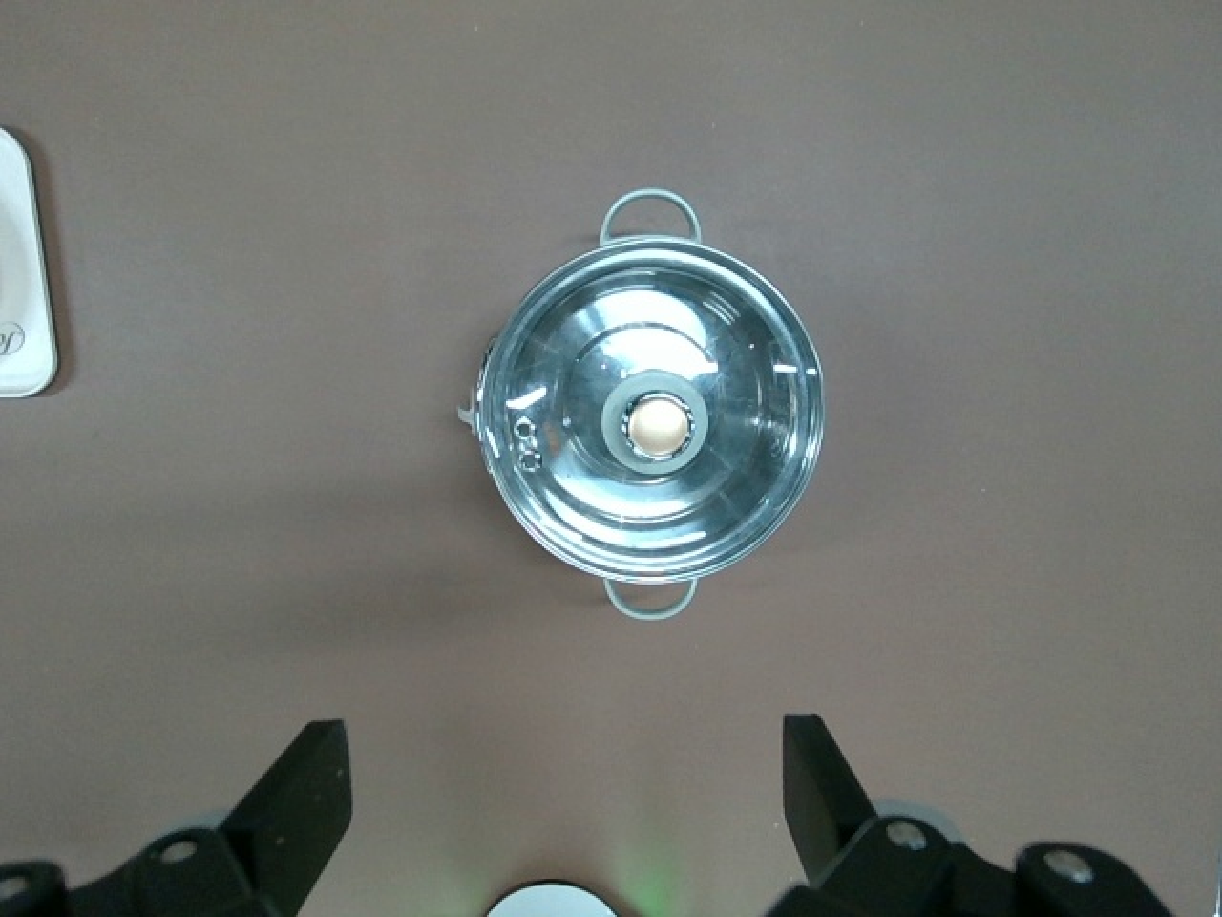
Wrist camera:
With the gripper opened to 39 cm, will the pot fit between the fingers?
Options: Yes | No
Yes

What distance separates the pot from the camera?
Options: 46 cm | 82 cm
46 cm

